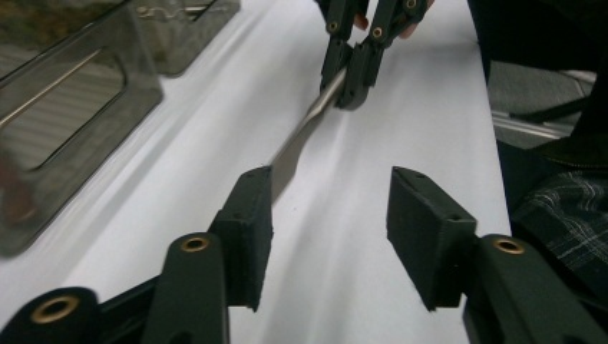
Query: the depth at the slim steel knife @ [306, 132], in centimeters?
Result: 17.5
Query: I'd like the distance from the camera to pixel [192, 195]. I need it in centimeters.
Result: 19.4
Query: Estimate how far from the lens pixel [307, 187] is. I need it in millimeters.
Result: 201
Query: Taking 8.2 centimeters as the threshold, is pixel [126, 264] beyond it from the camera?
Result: Yes.
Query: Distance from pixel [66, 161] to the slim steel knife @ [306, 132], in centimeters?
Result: 13.8
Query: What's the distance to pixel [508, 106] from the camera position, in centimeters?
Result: 137.5
